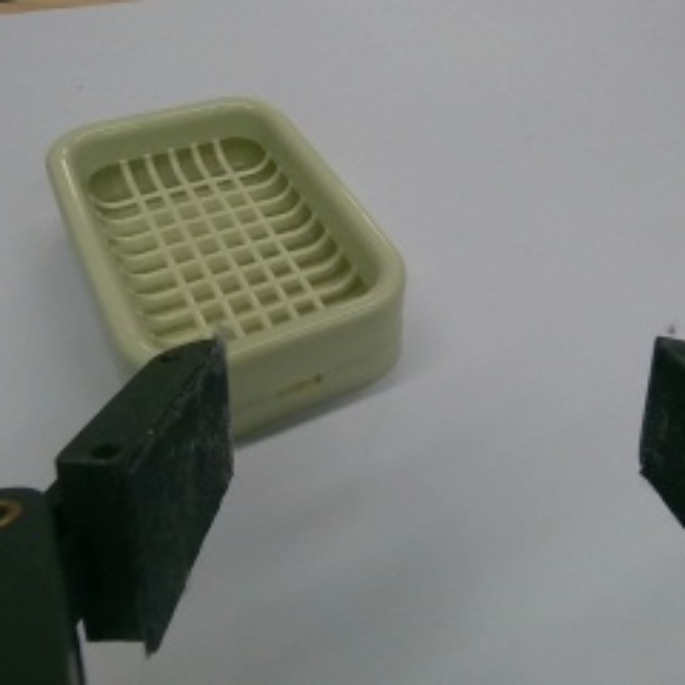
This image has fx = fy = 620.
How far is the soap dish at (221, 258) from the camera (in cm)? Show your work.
Real span ≈ 8.2 cm
Opposite edges: (101, 307), (355, 203)
Apparent span = √((355 - 101)² + (307 - 203)²) = 274 px
Depth = focal length · real span / apparent span = 620 · 8.2 / 274 = 18.6 cm
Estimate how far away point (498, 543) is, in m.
0.164
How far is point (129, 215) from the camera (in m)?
0.216
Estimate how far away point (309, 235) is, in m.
0.212
